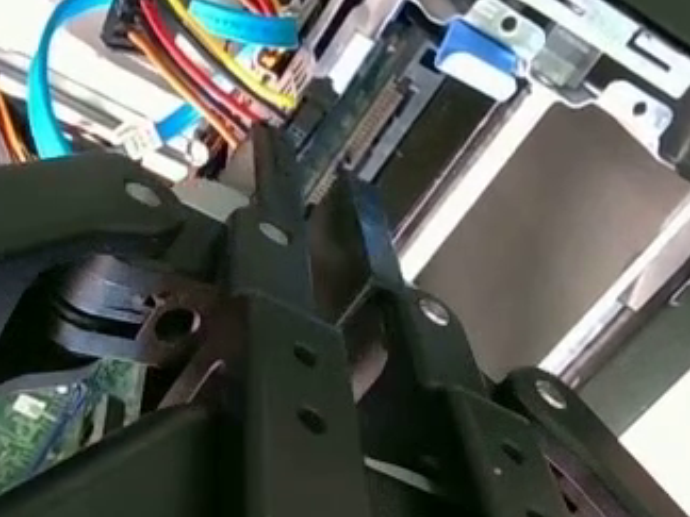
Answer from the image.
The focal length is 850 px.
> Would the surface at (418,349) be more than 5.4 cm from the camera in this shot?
yes
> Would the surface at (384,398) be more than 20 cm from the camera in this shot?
no
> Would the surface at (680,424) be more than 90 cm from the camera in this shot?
no
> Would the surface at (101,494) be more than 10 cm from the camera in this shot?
no
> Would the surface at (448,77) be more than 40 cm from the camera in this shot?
no
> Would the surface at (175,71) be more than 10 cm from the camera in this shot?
yes
